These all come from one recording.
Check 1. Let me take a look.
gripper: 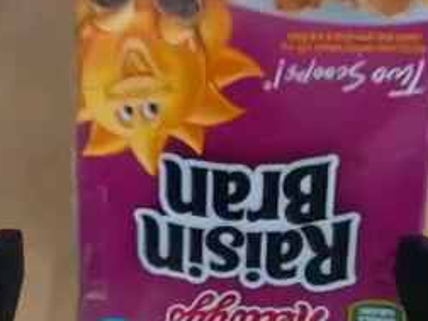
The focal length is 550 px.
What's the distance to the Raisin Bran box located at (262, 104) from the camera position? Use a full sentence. From the look of it, the Raisin Bran box located at (262, 104) is 0.108 meters from the camera.
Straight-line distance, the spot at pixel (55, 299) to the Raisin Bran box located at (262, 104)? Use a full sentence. The real-world distance between the spot at pixel (55, 299) and the Raisin Bran box located at (262, 104) is approximately 0.094 meters.
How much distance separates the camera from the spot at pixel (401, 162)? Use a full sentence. The z-distance from the camera to the spot at pixel (401, 162) is 0.111 meters.
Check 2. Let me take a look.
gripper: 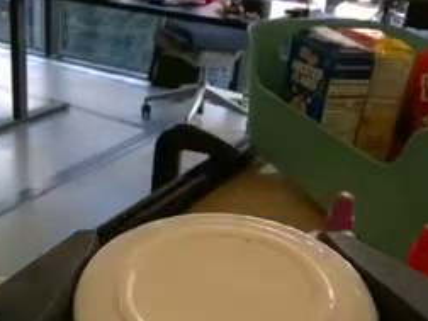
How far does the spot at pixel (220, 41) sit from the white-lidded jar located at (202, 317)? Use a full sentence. The 3D distance between the white-lidded jar located at (202, 317) and the spot at pixel (220, 41) comes to 3.002 meters.
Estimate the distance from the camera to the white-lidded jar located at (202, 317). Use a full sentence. Seen from the camera, the white-lidded jar located at (202, 317) lies at a depth of 0.076 meters.
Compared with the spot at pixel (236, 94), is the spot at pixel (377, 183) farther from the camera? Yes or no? no
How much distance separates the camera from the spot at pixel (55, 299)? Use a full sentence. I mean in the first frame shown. The distance between the lens and the spot at pixel (55, 299) is 0.161 meters.
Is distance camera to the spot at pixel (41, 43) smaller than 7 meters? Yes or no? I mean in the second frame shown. yes
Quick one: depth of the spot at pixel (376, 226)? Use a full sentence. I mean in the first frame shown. The camera is separated from the spot at pixel (376, 226) by 0.113 meters.
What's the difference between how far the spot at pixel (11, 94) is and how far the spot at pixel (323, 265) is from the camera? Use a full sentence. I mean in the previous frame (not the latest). The additional distance from the camera to the spot at pixel (11, 94), beyond the spot at pixel (323, 265), is 0.037 meters.
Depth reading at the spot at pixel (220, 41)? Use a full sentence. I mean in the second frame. The distance between the lens and the spot at pixel (220, 41) is 3.003 meters.
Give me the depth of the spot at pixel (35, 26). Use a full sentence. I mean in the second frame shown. The spot at pixel (35, 26) is at a depth of 4.234 meters.
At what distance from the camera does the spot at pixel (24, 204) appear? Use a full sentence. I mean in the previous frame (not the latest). The range from the camera to the spot at pixel (24, 204) is 0.156 meters.
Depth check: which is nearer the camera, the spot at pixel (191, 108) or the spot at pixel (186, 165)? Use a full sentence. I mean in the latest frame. Of the spot at pixel (191, 108) and the spot at pixel (186, 165), the shallower in depth is the spot at pixel (186, 165).
